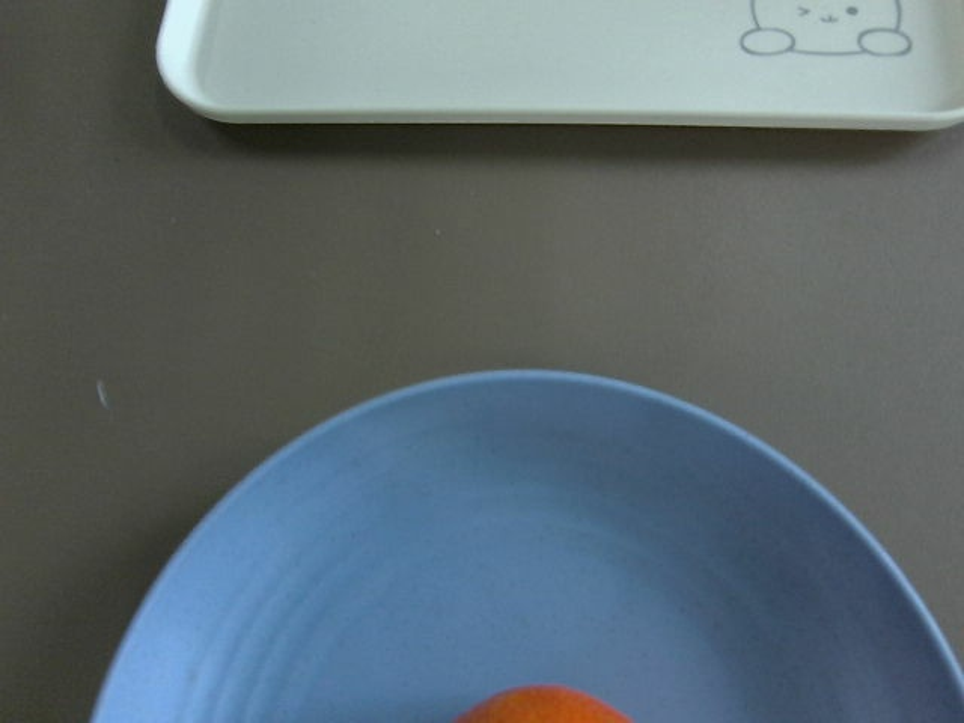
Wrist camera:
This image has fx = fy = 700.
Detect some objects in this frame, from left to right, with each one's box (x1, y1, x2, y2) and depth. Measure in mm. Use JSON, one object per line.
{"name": "blue plate", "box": [93, 372, 964, 723], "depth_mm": 231}
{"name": "white rectangular tray", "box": [158, 0, 964, 130], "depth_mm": 276}

